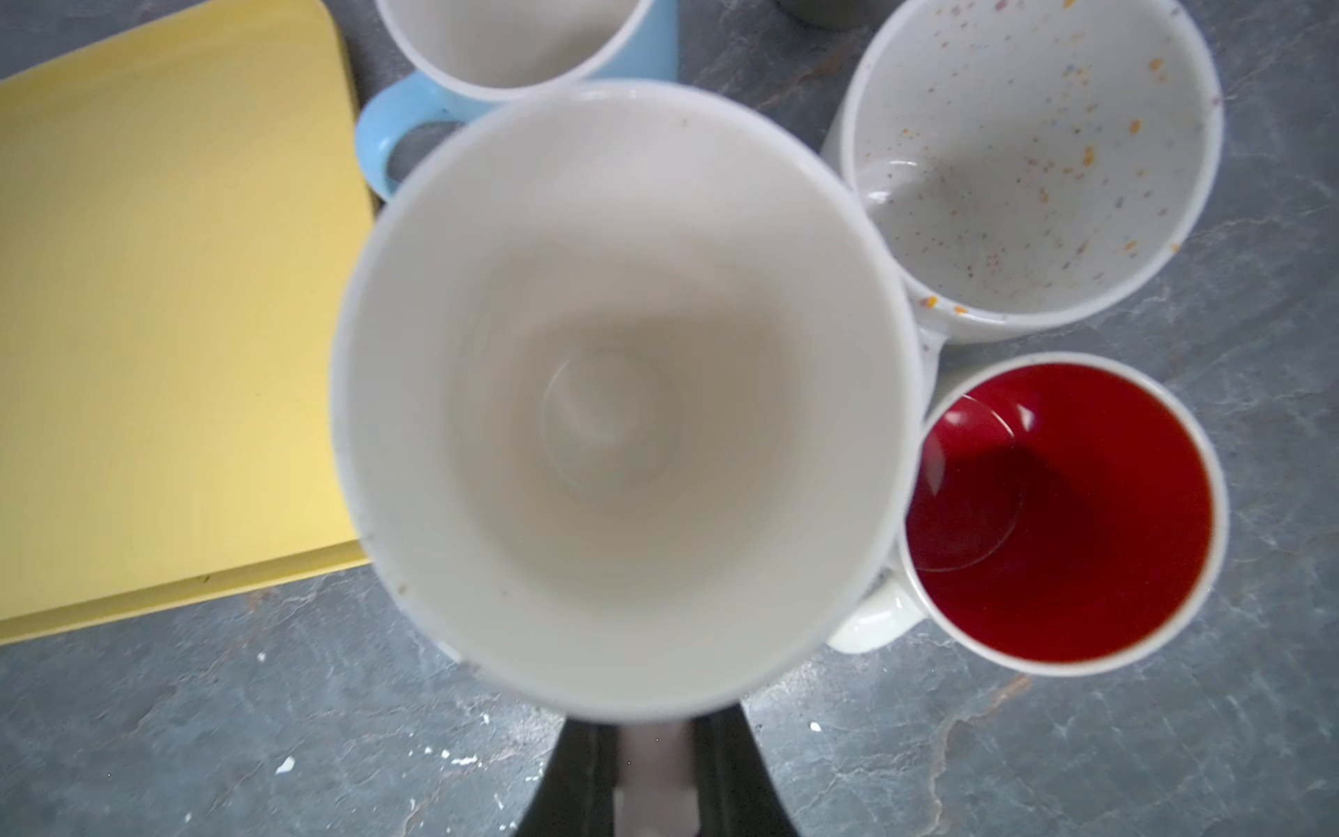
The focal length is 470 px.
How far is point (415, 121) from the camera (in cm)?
13.8
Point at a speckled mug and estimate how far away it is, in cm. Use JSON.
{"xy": [1025, 137], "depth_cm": 15.4}
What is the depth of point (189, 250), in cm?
24.5
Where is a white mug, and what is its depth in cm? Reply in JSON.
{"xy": [1062, 545], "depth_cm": 16.9}
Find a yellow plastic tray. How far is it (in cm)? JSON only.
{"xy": [188, 201], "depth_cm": 24.5}
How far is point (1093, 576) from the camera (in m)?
0.150
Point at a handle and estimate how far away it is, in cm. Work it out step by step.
Position in the image: (890, 612)
Endpoints: (845, 653), (912, 591)
Size in pixels = √((912 − 845)² + (653 − 591)²) = 91 px
Real size ≈ 3.1 cm
Depth = focal length × real size ÷ size in pixels = 470 × 3.1 ÷ 91 = 16.0 cm
